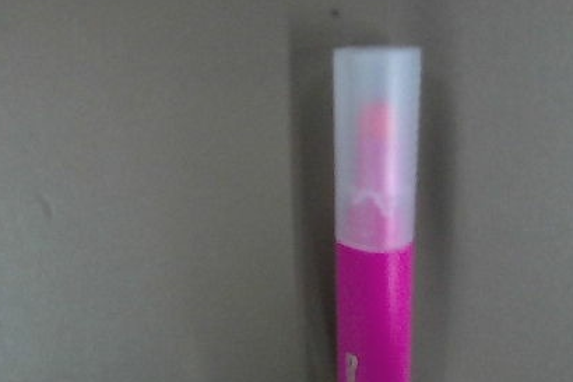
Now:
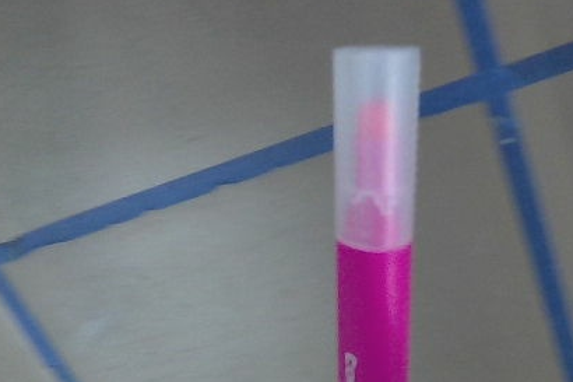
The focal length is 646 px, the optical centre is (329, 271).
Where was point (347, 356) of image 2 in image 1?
moved
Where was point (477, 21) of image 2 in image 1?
out of view
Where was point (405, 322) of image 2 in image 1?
moved
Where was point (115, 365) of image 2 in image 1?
out of view
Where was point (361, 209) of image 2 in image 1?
moved
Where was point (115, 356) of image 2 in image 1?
out of view
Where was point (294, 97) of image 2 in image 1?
out of view
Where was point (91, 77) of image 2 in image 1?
out of view
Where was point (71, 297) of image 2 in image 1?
out of view
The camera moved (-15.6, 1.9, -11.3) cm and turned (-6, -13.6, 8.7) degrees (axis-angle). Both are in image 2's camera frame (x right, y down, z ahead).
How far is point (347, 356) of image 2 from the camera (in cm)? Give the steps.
In image 1: it moved, so can't triangulate
Depth by eye ≈ 13.1 cm
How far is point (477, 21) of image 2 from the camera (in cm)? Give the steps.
In image 1: out of view, so can't triangulate
Depth by eye ≈ 22.8 cm
